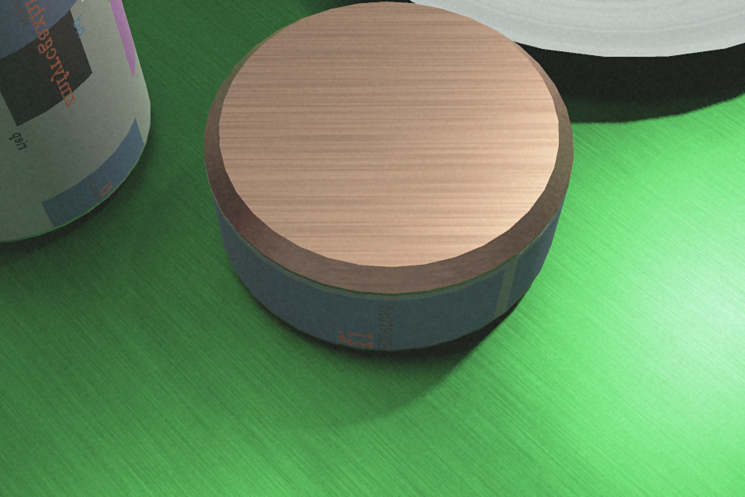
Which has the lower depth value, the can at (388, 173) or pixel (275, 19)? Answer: The can at (388, 173), by the look of it.
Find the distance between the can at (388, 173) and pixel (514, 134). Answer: Approximately 3.0cm.
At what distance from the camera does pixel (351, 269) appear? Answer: About 20.1cm.
